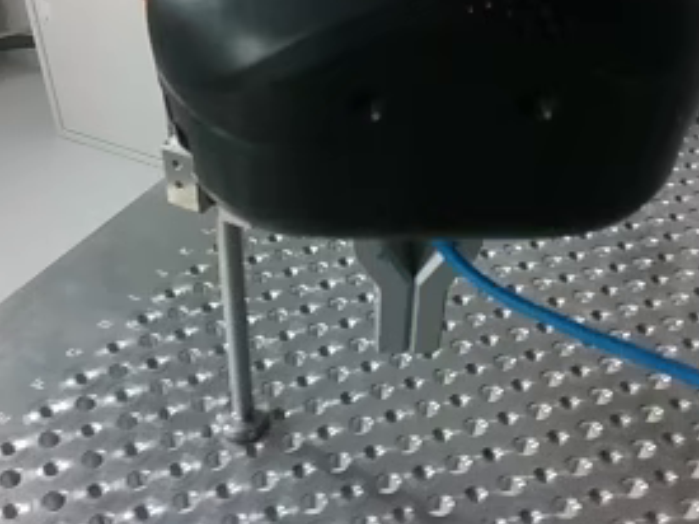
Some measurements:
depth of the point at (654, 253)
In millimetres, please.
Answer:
395mm
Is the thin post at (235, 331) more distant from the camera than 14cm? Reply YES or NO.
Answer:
YES
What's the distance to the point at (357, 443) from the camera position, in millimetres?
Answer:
293mm
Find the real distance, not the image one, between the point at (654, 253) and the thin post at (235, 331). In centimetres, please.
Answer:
23.7cm
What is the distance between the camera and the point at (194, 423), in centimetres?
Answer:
29.8cm
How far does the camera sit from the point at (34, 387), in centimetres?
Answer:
30.8cm
